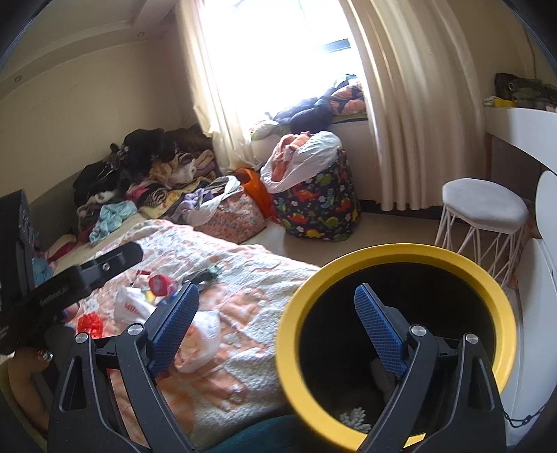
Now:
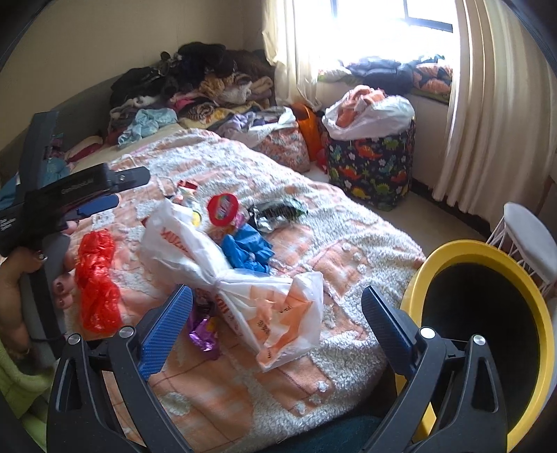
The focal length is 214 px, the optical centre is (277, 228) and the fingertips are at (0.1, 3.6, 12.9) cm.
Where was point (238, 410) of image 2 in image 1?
[184, 408]
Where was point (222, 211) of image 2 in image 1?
[157, 287]
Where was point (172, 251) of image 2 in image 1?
[132, 315]
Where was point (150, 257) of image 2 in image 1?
[121, 320]
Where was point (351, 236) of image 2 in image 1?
[253, 281]
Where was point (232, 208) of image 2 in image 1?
[163, 283]
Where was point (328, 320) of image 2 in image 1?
[235, 342]
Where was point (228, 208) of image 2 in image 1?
[161, 284]
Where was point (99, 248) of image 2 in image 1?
[92, 324]
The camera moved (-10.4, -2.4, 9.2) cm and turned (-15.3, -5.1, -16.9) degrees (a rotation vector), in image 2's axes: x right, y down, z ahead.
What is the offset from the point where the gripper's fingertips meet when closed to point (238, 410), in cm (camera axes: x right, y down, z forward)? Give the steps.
In image 1: (184, 408)
Lens distortion: too large to triangulate
Estimated depth ≈ 11.6 cm
Right of the camera ≈ -2.9 cm
Down from the camera ≈ 13.7 cm
Offset = (right, down, depth) - fingertips = (-2.9, 13.7, 11.6) - (0.1, 3.6, 12.9) = (-3.0, 10.1, -1.3) cm
Between the fingers? no
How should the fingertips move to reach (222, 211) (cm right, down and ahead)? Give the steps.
In image 1: (157, 287)
Lens distortion: too large to triangulate
Estimated depth ≈ 19.9 cm
Right of the camera = (x - centre x) · depth / focal length = (222 - 277) · 19.9 / 214 = -5.1 cm
Down from the camera = (y - centre y) · depth / focal length = (211 - 228) · 19.9 / 214 = -1.6 cm
Offset = (right, down, depth) - fingertips = (-5.1, -1.6, 19.9) - (0.1, 3.6, 12.9) = (-5.2, -5.2, 7.0) cm
Between the fingers? no
